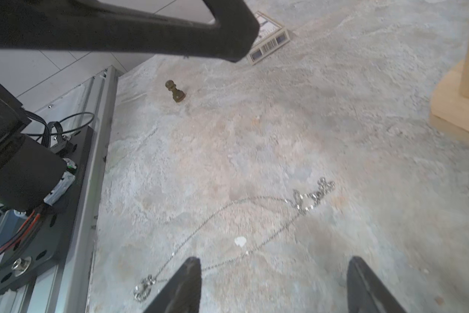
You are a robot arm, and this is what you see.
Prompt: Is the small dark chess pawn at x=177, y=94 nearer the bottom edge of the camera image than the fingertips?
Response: No.

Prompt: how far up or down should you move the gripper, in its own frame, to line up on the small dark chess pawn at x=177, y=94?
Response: 32 millimetres down.

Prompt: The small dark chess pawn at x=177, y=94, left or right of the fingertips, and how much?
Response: 132 millimetres to the left.

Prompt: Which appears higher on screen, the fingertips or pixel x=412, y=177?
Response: Pixel x=412, y=177.

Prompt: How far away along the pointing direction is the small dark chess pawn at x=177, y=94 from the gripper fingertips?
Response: ~260 millimetres.

